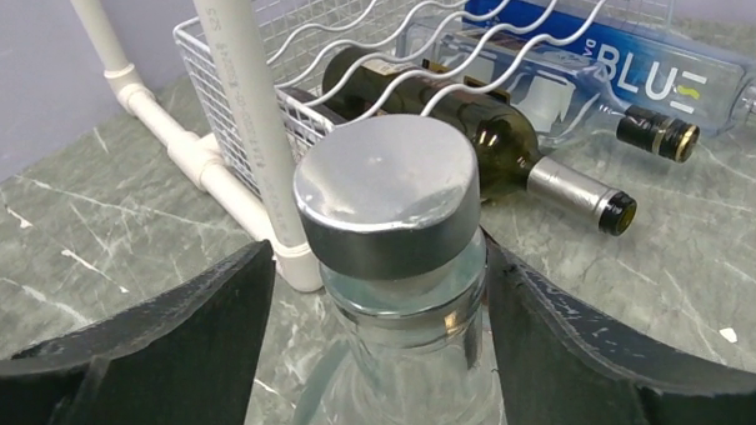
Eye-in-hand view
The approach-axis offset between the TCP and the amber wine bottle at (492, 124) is 20.8 centimeters.
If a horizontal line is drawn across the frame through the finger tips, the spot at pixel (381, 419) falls below it.
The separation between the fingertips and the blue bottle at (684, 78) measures 37.5 centimeters.
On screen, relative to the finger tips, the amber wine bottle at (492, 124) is higher.
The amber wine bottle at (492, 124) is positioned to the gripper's right.
